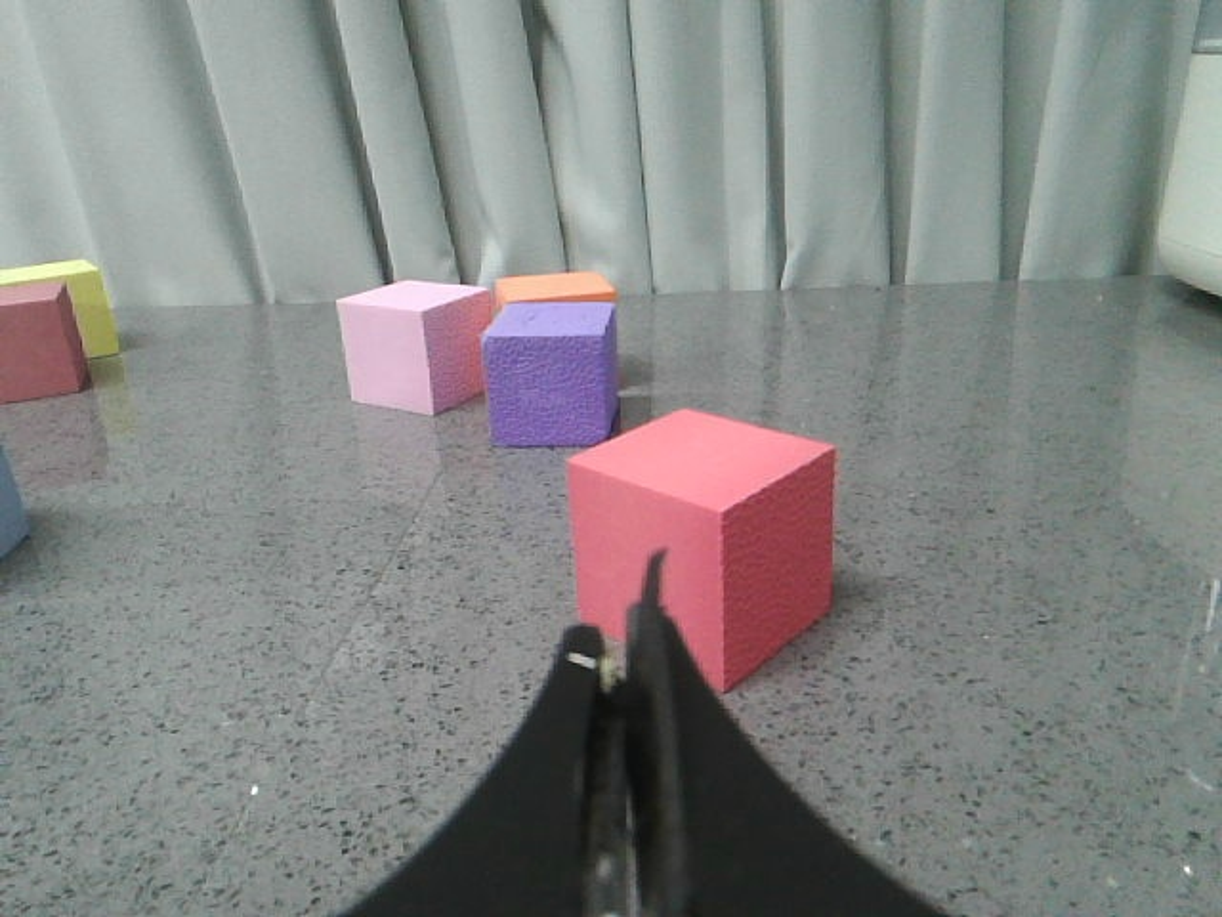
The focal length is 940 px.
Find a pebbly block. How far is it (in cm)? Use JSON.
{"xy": [548, 352], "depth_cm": 44.7}
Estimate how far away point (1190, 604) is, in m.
0.311
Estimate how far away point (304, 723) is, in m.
0.276
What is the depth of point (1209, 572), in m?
0.329
